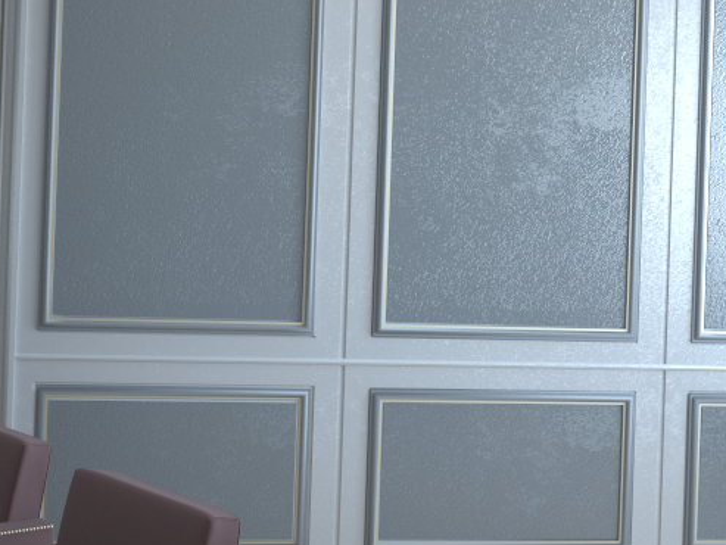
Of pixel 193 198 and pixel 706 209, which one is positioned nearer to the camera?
pixel 193 198

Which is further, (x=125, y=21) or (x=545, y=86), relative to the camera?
(x=545, y=86)

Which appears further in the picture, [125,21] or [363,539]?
[363,539]

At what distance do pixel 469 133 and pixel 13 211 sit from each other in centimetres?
140

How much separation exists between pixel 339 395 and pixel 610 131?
1.18 meters

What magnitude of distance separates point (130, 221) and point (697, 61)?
72.8 inches

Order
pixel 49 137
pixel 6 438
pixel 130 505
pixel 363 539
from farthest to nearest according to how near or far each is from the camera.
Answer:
pixel 363 539, pixel 49 137, pixel 6 438, pixel 130 505

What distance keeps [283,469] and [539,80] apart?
1.43 meters

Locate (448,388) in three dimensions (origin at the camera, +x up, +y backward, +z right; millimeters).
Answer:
(-352, -4067, 258)

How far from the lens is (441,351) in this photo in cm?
406

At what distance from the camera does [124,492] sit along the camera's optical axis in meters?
2.35

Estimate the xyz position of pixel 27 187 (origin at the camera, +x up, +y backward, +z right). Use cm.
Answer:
(25, -375, -98)

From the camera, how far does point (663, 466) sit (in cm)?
423

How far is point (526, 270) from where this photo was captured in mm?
4098

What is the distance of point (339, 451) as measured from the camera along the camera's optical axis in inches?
158

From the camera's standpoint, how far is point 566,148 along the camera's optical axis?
13.5 ft

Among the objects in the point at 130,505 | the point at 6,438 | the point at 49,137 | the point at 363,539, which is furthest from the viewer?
the point at 363,539

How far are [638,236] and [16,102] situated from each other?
1954 mm

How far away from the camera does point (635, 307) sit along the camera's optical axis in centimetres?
417

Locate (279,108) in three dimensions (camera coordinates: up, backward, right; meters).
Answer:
(0.49, -3.90, -0.25)

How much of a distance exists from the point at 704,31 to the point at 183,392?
6.49 feet

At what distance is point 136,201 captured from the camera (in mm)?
3823

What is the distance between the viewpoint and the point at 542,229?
4.10 m
